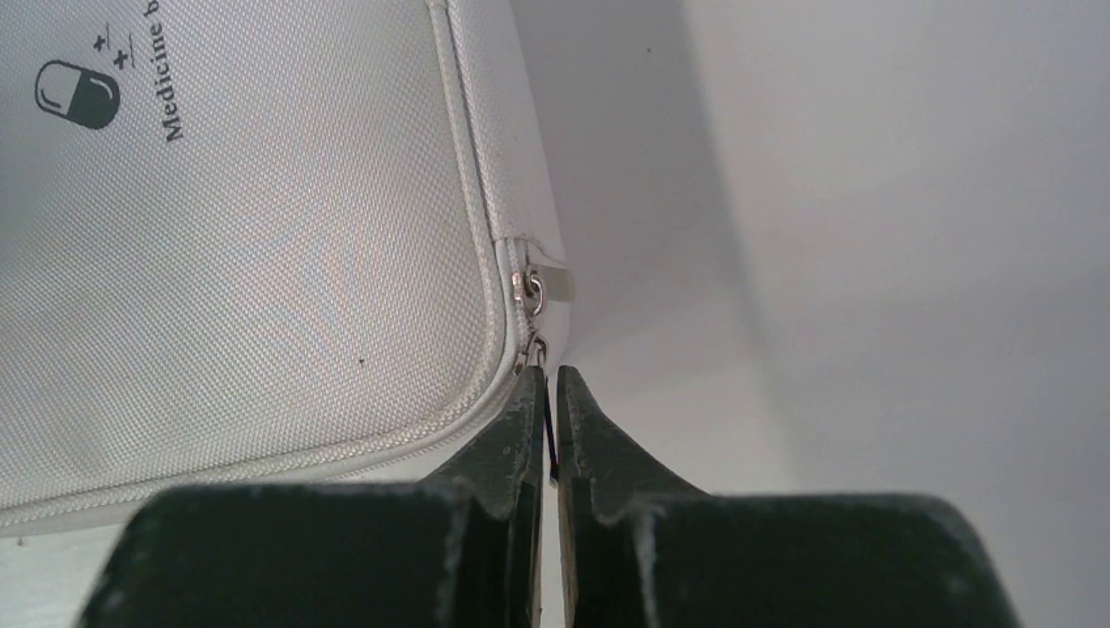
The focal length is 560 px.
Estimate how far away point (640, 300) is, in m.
0.23
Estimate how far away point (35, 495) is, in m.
0.18
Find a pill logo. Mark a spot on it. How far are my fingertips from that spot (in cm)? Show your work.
Where the fingertips would meet: at (552, 379), depth ≈ 14.9 cm
Pill logo: at (75, 90), depth ≈ 18.1 cm
Ahead = object depth - fingertip depth = 18.1 - 14.9 = 3.2 cm
Right of the fingertips ≈ -15.5 cm
Down from the fingertips ≈ -9.0 cm
Total distance = sqrt(ahead^2 + right^2 + down^2) = sqrt(3.2^2 + (-15.5)^2 + (-9.0)^2) = 18.2 cm
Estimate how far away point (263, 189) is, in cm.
16.0
